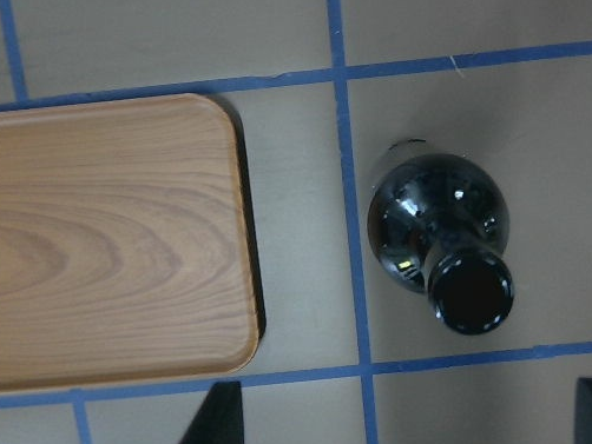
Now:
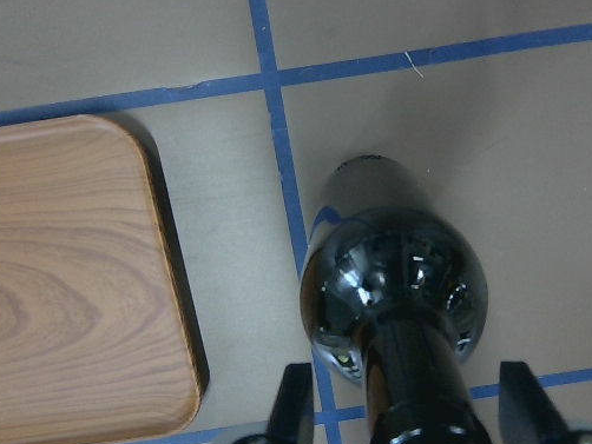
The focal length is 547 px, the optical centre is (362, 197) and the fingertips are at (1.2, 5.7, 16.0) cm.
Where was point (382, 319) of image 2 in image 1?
[429, 221]
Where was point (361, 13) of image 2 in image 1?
[416, 23]
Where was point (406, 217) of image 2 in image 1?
[451, 160]
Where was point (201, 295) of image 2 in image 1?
[266, 252]
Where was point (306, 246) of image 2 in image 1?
[357, 215]
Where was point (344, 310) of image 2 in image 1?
[401, 226]
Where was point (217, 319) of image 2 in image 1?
[278, 274]
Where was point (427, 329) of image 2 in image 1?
[467, 232]
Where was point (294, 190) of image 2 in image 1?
[351, 166]
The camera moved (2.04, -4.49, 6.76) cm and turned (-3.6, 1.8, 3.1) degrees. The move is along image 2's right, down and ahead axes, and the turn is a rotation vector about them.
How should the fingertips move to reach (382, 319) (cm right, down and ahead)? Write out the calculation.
In image 1: (429, 221)
Lens distortion: small
Without the rotation = (429, 221) rotated by (3.6, -1.8, -3.1) degrees = (412, 183)
Parallax in y = 183 - 319 = -136 px
Pixels from centre = 183 - 197 = -14 px
Depth = (focal length · move down - pixels from centre · move ahead) / parallax = (547 · (-4.49) - (-14) · 6.76) / (-136) = (-2456.03 - (-94.64)) / (-136) = -2361.39 / (-136) = 17.4 cm
Right of the camera = (x - centre x) · depth / focal length = (382 - 362) · 17.4 / 547 = 0.6 cm
Down from the camera = (y - centre y) · depth / focal length = (319 - 197) · 17.4 / 547 = 3.9 cm
Offset = (right, down, depth) - fingertips = (0.6, 3.9, 17.4) - (1.2, 5.7, 16.0) = (-0.6, -1.8, 1.4) cm
Is that point where the fingertips would close? no
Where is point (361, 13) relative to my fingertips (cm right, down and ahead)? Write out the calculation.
In image 1: (416, 23)
Lens distortion: small
Without the rotation = (416, 23) rotated by (3.6, -1.8, -3.1) degrees = (389, -17)
Parallax in y = -17 - 13 = -30 px
Pixels from centre = -17 - 197 = -214 px
Depth = (focal length · move down - pixels from centre · move ahead) / parallax = (547 · (-4.49) - (-214) · 6.76) / (-30) = (-2456.03 - (-1446.64)) / (-30) = -1009.39 / (-30) = 33.6 cm
Right of the camera = (x - centre x) · depth / focal length = (361 - 362) · 33.6 / 547 = -0.1 cm
Down from the camera = (y - centre y) · depth / focal length = (13 - 197) · 33.6 / 547 = -11.3 cm
Offset = (right, down, depth) - fingertips = (-0.1, -11.3, 33.6) - (1.2, 5.7, 16.0) = (-1.3, -17.0, 17.6) cm
Is that point where the fingertips would close? no
